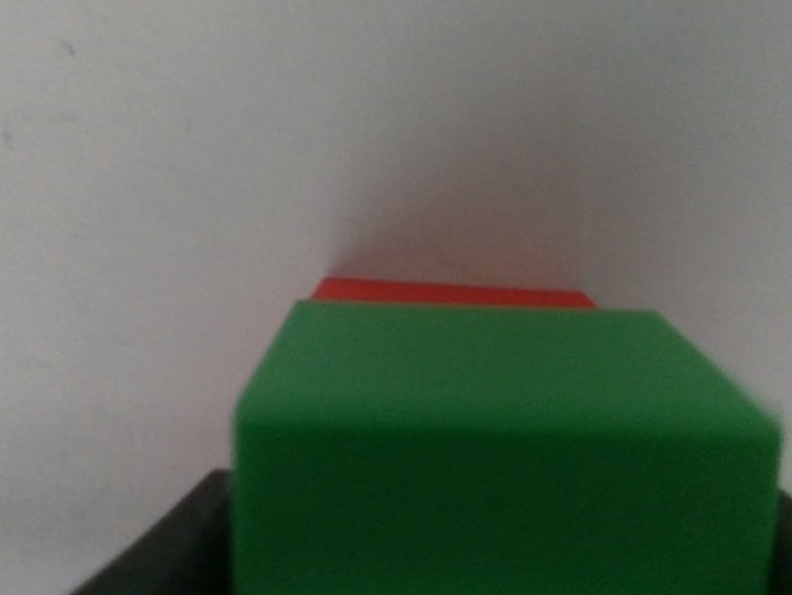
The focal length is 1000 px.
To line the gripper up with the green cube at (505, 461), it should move 0cm to the right and 2cm up.
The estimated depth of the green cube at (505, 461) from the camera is 9cm.
